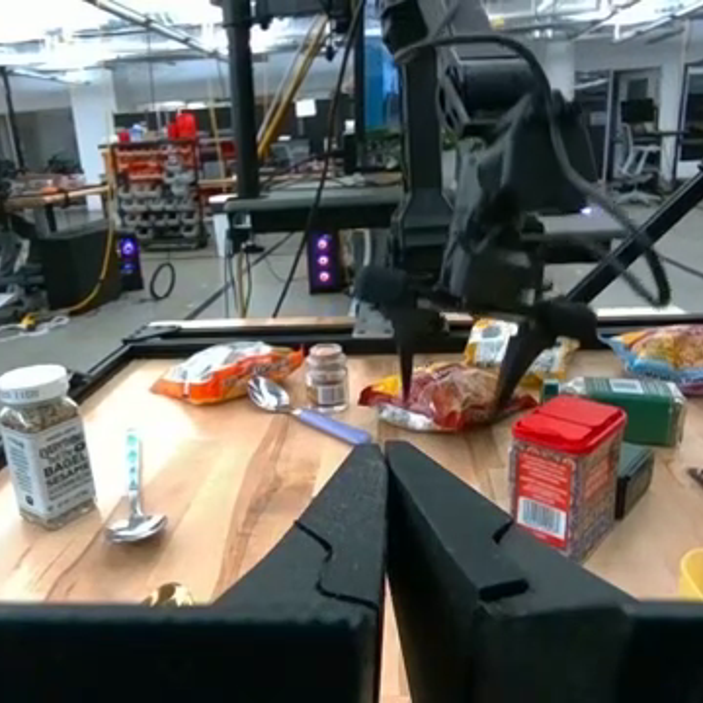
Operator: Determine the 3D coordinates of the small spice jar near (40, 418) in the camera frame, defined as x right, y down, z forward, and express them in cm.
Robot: (-19.1, 4.2, 42.7)
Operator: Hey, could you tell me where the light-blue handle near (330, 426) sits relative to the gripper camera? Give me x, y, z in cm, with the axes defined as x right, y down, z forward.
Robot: (0.8, 6.2, 56.8)
